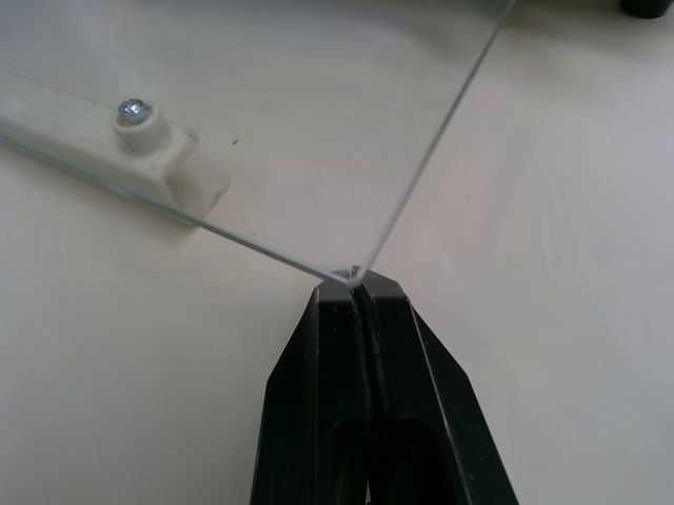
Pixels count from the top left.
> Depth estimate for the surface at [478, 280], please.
112 mm
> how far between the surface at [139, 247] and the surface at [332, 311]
77 mm
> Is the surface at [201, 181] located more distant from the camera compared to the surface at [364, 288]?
yep
